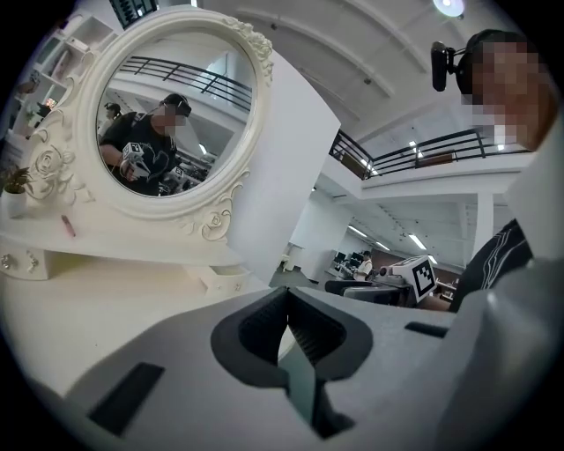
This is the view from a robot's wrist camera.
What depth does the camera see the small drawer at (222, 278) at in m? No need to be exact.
0.3 m
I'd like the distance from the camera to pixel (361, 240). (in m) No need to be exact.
5.0 m
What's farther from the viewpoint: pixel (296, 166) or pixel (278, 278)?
pixel (278, 278)
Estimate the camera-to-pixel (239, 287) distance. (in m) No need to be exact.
0.4 m
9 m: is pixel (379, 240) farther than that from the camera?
no
